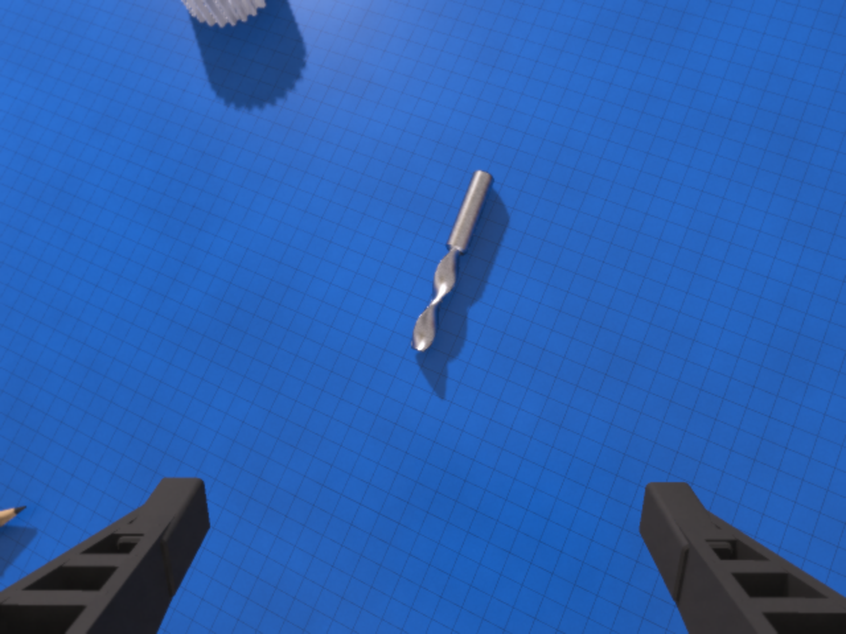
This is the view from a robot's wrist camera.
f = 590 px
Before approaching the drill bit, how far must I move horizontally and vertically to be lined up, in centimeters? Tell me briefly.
That's 1.0cm right and 2.4cm up.
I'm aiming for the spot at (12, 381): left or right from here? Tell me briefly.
The spot at (12, 381)? left.
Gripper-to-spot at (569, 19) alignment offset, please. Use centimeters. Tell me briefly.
Move 6.4cm right and 12.1cm up.
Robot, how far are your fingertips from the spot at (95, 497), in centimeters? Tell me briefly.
18.7cm in a straight line.
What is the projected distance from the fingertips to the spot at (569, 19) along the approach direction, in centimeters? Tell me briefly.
The spot at (569, 19): 18.8cm.
